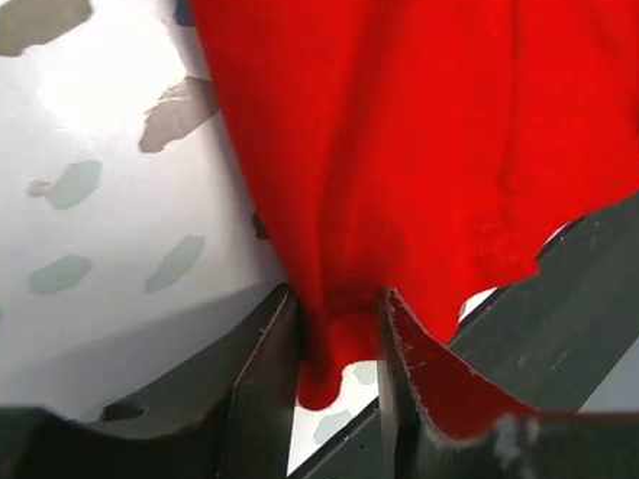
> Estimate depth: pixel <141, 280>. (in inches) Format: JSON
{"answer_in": 5.0}
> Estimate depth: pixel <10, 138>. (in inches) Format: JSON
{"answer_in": 4.1}
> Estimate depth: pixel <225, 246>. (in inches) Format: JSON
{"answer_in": 5.4}
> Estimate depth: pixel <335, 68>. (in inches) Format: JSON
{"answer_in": 5.2}
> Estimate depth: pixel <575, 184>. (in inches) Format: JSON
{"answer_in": 8.2}
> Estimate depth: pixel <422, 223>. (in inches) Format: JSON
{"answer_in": 6.3}
